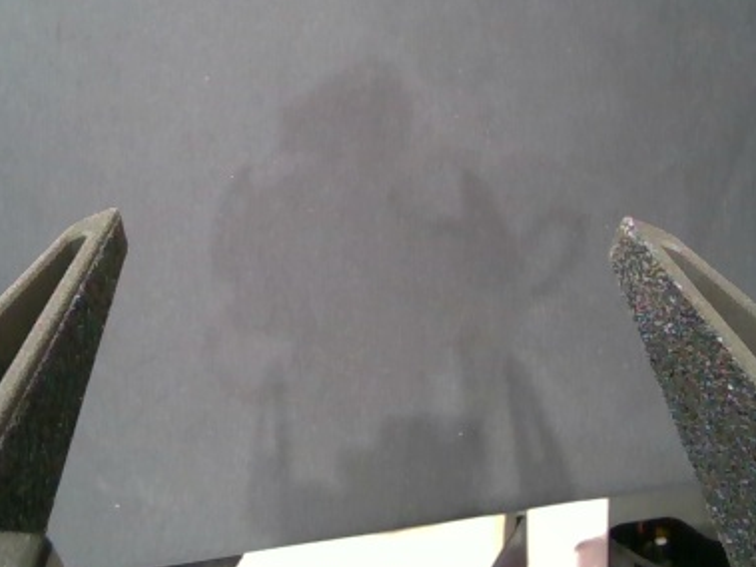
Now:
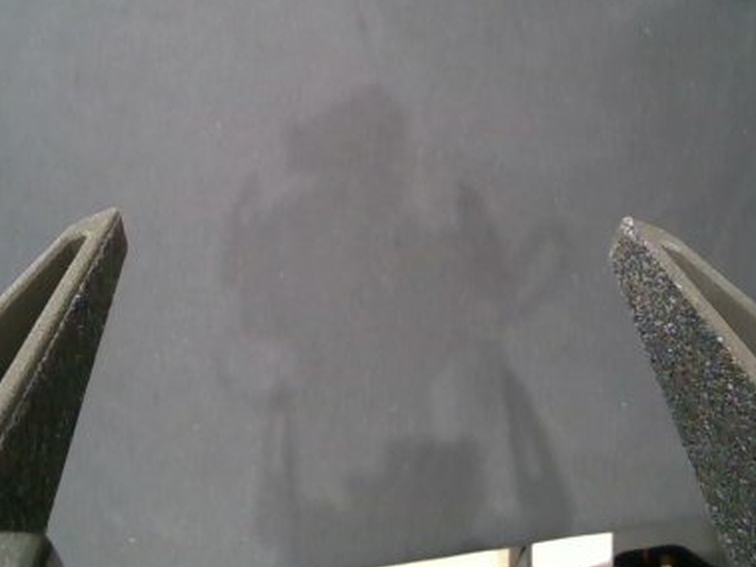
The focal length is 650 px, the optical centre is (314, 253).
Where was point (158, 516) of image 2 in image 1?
[144, 481]
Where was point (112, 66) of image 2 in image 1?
[95, 18]
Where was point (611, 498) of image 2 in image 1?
[609, 464]
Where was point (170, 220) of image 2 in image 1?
[155, 178]
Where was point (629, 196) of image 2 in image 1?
[633, 151]
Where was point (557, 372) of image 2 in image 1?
[556, 333]
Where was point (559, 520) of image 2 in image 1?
[556, 486]
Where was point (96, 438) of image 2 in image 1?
hidden
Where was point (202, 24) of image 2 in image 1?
out of view
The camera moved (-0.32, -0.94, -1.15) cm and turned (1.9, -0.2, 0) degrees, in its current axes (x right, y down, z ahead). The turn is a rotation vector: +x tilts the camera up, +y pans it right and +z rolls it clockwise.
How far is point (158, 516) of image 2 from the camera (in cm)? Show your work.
Same point in image 1: (144, 481)
Lens distortion: small
Without the rotation = (144, 481) rotated by (-1.9, 0.2, 0) degrees = (144, 505)
Parallax in x = 144 - 158 = -14 px
Pixels from centre = 144 - 314 = -170 px
Depth = (focal length * move right - pixels from centre * move ahead) / parallax = (650 * (-0.32) - (-170) * (-1.15)) / (-14) = (-208 - 195.5) / (-14) = -403.5 / (-14) = 28.8 cm
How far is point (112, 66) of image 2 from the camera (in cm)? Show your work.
Same point in image 1: (95, 18)
Lens distortion: small
Without the rotation = (95, 18) rotated by (-1.9, 0.2, 0) degrees = (100, 42)
Parallax in y = 42 - 66 = -24 px
Pixels from centre = 42 - 253 = -211 px
Depth = (focal length * move down - pixels from centre * move ahead) / parallax = (650 * (-0.94) - (-211) * (-1.15)) / (-24) = (-611 - 242.65) / (-24) = -853.65 / (-24) = 35.6 cm
